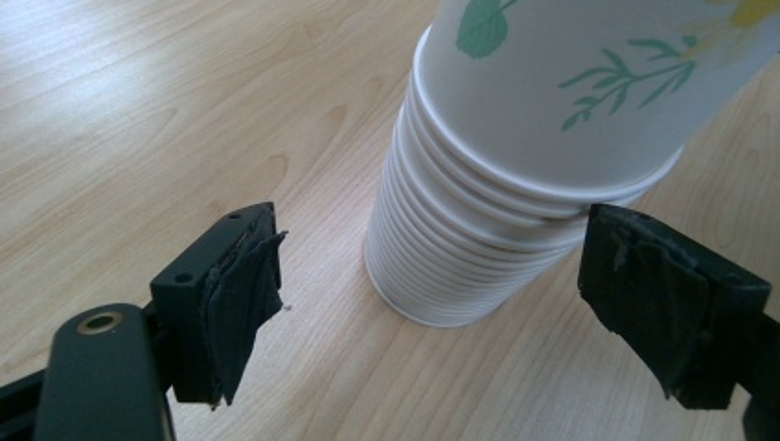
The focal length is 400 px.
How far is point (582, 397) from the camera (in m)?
0.176
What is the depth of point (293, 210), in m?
0.197
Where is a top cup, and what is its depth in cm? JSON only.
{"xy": [573, 87], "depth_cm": 7.8}
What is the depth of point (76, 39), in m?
0.227
